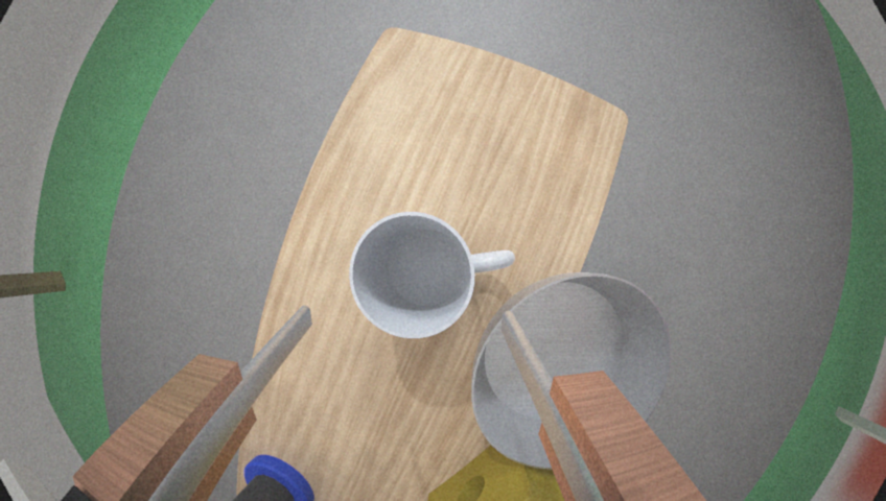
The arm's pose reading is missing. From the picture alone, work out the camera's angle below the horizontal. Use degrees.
86°
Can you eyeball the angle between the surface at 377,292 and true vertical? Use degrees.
3°
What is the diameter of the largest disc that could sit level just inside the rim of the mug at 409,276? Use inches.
2.7 in
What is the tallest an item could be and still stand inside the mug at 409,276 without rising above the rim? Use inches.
2.7 in
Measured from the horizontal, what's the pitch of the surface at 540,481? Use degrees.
90°
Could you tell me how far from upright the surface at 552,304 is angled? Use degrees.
90°
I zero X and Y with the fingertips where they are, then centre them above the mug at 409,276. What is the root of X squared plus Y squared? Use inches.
0.6 in
